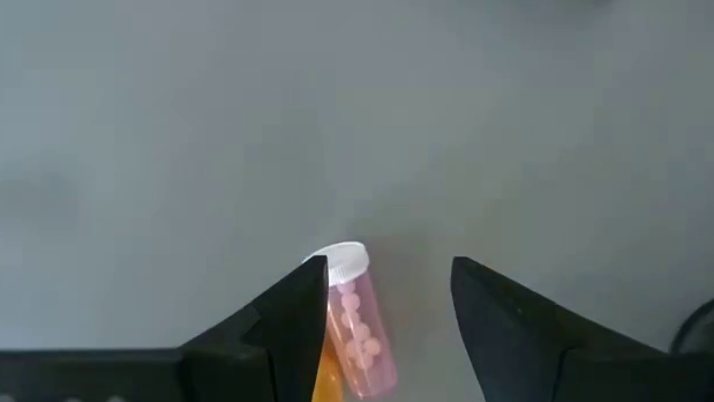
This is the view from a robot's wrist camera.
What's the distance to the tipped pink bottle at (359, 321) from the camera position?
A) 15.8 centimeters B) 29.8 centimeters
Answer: A)
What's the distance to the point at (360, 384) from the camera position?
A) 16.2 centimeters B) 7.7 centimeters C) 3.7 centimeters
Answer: A)
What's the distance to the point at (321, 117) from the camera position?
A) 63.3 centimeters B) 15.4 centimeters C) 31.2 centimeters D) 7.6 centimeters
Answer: B)
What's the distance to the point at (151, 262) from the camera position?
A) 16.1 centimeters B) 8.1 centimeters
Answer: A)
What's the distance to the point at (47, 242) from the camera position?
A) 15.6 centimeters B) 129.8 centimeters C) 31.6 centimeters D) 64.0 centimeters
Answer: A)
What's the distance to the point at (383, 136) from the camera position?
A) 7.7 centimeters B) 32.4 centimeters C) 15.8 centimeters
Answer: C)
